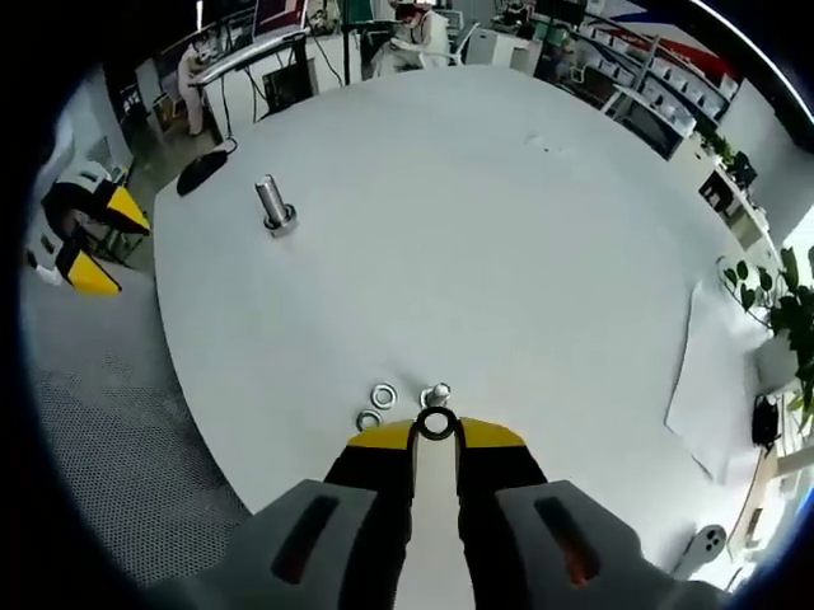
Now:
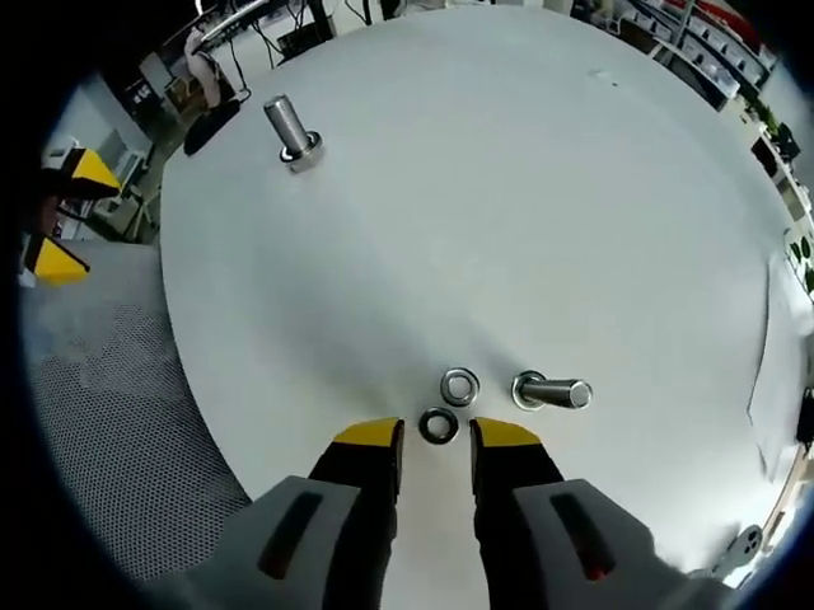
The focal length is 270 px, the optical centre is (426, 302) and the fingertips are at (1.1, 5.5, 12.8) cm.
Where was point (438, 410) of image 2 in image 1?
[369, 412]
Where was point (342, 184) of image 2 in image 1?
[311, 251]
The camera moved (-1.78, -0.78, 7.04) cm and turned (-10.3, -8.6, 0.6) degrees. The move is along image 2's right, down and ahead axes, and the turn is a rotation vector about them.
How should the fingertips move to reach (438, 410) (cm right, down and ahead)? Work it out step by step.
Match in image 1: (369, 412)
Lens distortion: too large to triangulate
Estimated depth: about 12.5 cm
Right of the camera: about 0.6 cm
Down from the camera: about 5.3 cm
From the fingertips = (right, down, depth) - fingertips = (0.6, 5.3, 12.5) - (1.1, 5.5, 12.8) = (-0.5, -0.2, -0.3) cm
Would the fingertips close on that exact spot? yes
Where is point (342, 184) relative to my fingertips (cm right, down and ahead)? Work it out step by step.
Match in image 1: (311, 251)
Lens distortion: too large to triangulate
Estimated depth: about 17.2 cm
Right of the camera: about -6.0 cm
Down from the camera: about -8.4 cm
From the fingertips = (right, down, depth) - fingertips = (-6.0, -8.4, 17.2) - (1.1, 5.5, 12.8) = (-7.1, -13.9, 4.4) cm
Would the fingertips close on that exact spot? no
